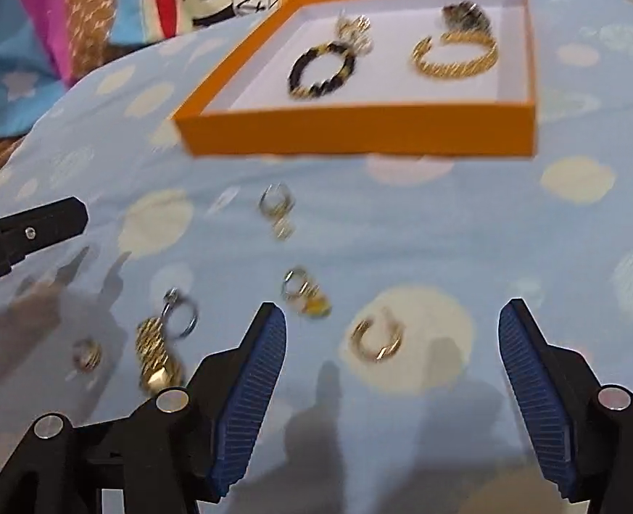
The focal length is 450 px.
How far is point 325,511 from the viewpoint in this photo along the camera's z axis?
0.131m

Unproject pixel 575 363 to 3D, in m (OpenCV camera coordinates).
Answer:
(0.053, 0.024, 0.081)

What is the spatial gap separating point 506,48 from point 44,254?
0.350m

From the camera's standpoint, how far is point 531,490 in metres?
0.114

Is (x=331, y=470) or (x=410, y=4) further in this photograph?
(x=410, y=4)

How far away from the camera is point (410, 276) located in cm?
17.7

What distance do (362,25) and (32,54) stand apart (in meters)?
0.565

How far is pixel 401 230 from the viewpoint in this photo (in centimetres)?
19.3

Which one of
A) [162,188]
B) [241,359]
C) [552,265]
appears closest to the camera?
[241,359]

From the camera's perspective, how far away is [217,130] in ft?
0.826

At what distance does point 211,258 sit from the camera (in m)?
0.219

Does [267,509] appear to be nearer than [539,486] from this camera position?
No

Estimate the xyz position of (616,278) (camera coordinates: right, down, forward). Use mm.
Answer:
(113, 11, 144)

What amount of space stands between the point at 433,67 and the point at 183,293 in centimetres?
19.9

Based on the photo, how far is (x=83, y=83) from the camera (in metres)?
0.476

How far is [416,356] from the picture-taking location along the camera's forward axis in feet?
0.510

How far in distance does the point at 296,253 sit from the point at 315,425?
81 millimetres

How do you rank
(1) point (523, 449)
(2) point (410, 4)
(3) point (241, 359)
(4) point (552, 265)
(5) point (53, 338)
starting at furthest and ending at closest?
(2) point (410, 4), (5) point (53, 338), (4) point (552, 265), (1) point (523, 449), (3) point (241, 359)

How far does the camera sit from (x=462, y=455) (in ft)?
0.422

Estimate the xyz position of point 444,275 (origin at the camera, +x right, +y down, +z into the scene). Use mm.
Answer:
(50, 8, 172)

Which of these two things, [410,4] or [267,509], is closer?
[267,509]

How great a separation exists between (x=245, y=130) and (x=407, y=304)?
138 millimetres

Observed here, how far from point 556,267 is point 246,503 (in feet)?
0.476
